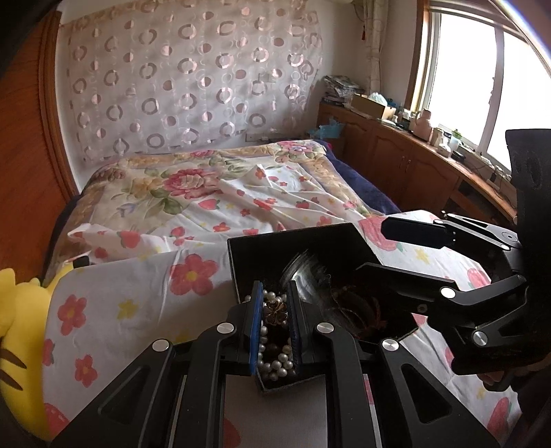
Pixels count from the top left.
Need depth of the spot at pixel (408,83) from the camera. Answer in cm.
119.4
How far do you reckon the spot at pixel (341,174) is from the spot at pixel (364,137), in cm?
74.4
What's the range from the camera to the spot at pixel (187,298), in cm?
19.1
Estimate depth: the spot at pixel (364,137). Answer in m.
1.461
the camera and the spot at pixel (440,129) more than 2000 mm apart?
no
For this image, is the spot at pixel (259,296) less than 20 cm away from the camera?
yes
